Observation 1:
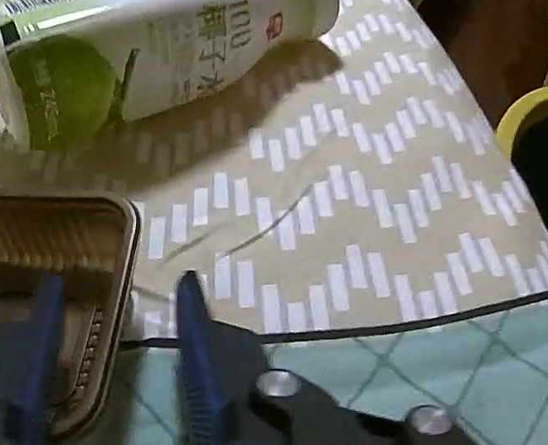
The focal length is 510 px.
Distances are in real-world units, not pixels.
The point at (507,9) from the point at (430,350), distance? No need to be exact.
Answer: 85 inches
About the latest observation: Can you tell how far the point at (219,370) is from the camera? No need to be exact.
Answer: 3 inches
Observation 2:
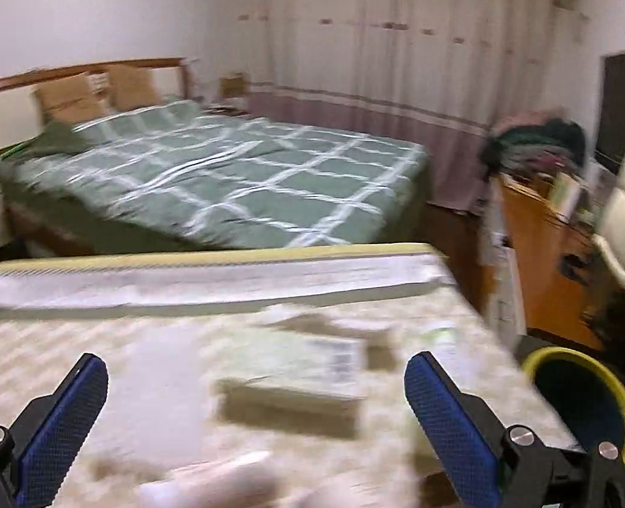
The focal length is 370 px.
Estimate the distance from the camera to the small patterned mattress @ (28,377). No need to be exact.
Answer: 10 inches
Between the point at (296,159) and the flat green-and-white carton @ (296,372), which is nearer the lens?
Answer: The flat green-and-white carton @ (296,372)
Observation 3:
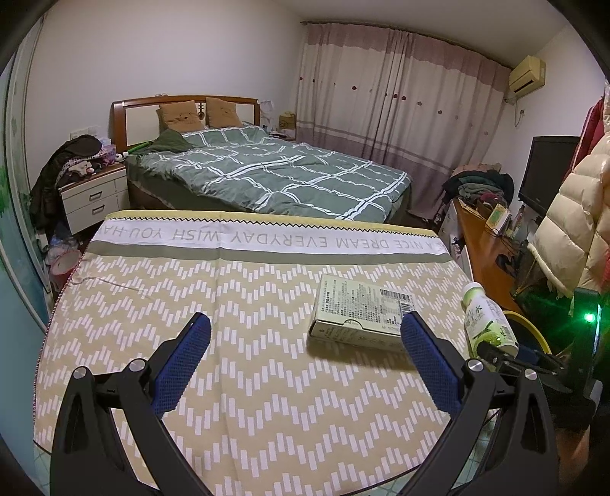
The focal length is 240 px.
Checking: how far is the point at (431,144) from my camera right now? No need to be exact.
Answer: 94 inches
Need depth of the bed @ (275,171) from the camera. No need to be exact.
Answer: 51 inches
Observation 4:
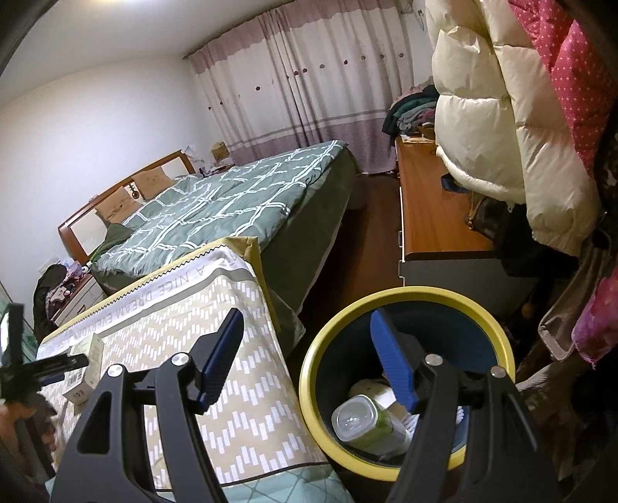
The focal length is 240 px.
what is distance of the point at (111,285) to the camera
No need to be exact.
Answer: 52 inches
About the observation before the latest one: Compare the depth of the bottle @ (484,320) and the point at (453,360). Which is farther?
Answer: The bottle @ (484,320)
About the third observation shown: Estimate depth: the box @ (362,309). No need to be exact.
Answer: 9 inches
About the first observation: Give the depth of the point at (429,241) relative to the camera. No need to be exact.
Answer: 7 inches
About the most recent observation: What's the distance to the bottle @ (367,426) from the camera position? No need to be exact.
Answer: 7 inches
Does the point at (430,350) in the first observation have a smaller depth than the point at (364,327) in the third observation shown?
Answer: Yes
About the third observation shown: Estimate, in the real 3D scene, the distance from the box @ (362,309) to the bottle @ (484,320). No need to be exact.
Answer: 6 inches
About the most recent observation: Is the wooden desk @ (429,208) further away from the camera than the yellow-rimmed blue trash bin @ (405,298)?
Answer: Yes
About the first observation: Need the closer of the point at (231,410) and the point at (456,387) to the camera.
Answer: The point at (231,410)
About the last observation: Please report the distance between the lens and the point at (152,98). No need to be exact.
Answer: 84 inches
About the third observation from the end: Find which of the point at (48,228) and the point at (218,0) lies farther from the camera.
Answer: The point at (218,0)
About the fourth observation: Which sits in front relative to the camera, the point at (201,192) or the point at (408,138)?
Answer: The point at (408,138)
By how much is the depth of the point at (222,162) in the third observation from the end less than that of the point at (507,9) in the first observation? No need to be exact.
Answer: 15 inches
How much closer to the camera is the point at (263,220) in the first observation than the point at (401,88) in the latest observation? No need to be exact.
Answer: 77 inches
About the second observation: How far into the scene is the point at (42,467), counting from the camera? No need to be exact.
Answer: 2 inches
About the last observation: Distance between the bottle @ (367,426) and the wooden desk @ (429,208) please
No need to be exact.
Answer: 27 inches
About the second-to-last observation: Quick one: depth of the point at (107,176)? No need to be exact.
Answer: 48 inches
